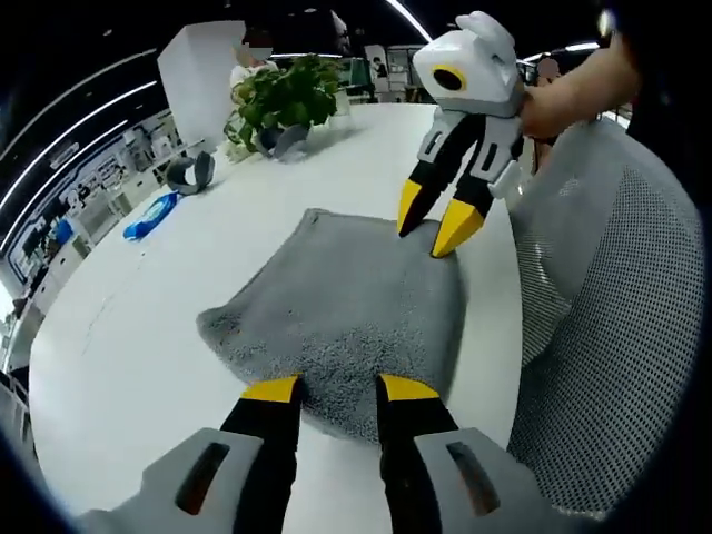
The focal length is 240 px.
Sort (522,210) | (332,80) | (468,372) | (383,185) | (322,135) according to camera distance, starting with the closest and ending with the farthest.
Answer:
(468,372), (522,210), (383,185), (332,80), (322,135)

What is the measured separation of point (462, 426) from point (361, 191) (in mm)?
331

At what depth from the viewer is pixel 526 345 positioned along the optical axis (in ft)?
0.490

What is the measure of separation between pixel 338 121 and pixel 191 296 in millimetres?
712

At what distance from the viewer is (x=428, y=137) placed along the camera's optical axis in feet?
0.606

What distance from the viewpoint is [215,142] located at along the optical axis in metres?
2.444

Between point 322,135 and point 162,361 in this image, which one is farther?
point 322,135

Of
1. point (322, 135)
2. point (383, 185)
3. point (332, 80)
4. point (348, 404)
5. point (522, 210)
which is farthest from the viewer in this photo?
point (322, 135)

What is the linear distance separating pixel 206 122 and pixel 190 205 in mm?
2970

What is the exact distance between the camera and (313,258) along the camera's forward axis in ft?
0.699

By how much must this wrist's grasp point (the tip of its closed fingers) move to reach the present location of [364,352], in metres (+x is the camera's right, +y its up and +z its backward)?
(0.012, 0.003, -0.006)

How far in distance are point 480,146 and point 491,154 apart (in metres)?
0.014

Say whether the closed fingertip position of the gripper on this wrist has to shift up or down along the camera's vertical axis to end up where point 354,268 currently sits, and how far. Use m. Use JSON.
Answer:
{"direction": "up", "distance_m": 0.052}

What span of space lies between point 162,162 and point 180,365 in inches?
117.23

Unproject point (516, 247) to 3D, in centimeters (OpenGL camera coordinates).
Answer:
(21.2, 2.9, -24.0)

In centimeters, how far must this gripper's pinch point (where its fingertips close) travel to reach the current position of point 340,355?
0.7

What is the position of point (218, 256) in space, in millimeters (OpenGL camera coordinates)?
(-177, 20, -287)

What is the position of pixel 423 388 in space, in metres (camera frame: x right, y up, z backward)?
(0.033, -0.052, -0.090)

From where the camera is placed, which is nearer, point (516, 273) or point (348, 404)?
point (348, 404)

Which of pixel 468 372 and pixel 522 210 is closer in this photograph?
pixel 468 372

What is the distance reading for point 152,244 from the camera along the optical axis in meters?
0.364

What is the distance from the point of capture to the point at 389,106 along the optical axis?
1.220 meters

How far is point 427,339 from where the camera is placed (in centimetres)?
13.1

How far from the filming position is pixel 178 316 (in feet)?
0.714

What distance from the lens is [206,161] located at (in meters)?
0.472

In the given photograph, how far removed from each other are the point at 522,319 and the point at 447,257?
0.094 metres

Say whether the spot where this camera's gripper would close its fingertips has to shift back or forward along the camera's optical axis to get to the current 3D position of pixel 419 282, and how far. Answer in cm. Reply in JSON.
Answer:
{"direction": "forward", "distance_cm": 3.8}
